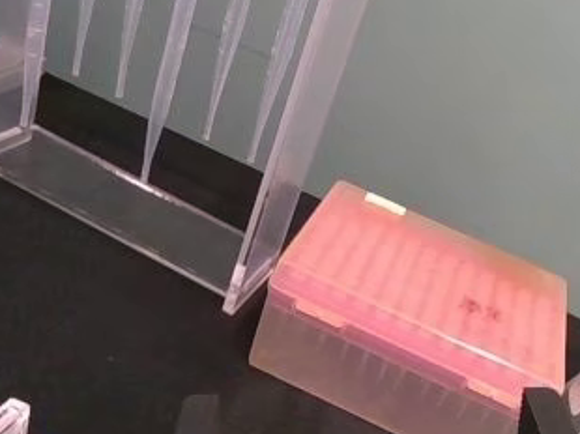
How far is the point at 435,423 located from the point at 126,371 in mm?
123

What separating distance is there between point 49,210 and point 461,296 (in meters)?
0.198

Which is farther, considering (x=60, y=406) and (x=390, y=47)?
(x=390, y=47)

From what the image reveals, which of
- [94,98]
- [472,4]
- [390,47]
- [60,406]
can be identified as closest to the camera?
[60,406]

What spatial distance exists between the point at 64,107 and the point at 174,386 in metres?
0.217

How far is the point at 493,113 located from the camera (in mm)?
678

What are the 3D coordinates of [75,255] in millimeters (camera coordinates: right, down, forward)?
(-97, 17, 338)

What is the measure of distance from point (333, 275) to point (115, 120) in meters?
0.208

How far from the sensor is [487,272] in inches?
12.76

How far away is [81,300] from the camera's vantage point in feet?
1.033

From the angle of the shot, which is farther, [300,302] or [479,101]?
[479,101]

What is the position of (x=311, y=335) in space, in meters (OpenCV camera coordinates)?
(0.009, 0.047, 0.294)

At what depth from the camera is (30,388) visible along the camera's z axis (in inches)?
10.63

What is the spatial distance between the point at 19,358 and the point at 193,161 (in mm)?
180

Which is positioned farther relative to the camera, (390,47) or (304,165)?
(390,47)

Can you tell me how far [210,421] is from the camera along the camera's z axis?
152mm

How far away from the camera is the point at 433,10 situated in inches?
25.78

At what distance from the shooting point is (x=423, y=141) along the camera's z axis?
71.5cm

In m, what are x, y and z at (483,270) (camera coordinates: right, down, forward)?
(0.086, 0.023, 0.325)

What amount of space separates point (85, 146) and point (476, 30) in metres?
0.391

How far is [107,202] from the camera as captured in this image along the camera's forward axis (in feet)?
1.214

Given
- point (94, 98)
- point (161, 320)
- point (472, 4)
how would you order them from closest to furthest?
point (161, 320) → point (94, 98) → point (472, 4)

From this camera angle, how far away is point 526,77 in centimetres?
65.3
